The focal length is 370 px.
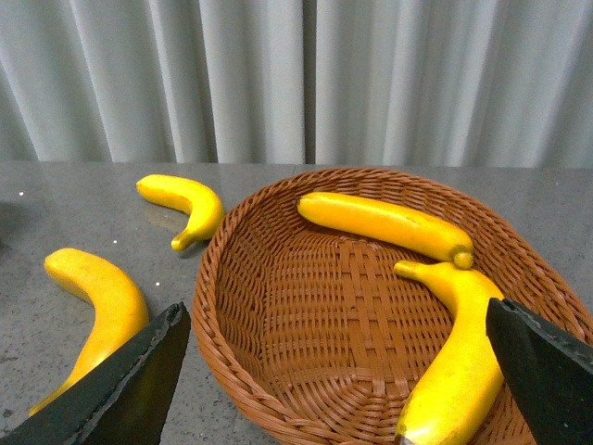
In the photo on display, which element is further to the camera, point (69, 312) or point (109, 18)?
point (109, 18)

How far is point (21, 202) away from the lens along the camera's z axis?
528 millimetres

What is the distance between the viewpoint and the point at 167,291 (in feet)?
1.155

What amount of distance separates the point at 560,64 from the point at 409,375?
560mm

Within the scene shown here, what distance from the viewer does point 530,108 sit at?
1.966ft

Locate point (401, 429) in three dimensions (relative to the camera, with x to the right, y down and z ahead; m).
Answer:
(0.055, 0.106, 0.191)

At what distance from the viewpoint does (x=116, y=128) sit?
639 millimetres

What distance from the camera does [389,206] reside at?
386 millimetres

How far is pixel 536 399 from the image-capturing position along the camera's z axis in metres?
0.083

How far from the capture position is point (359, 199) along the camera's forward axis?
1.307 feet

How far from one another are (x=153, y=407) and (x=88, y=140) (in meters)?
0.732

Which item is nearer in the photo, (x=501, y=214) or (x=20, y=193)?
(x=501, y=214)

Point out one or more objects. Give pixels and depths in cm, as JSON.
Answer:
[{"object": "short banana", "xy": [190, 205], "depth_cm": 45.1}, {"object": "long banana", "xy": [97, 307], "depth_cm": 28.9}]

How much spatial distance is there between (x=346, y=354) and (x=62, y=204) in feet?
1.516

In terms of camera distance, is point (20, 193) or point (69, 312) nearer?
point (69, 312)

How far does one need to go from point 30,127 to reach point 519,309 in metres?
0.782

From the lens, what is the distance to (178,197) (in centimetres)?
47.0

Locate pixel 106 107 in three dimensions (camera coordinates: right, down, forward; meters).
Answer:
(-0.320, -0.201, 0.615)
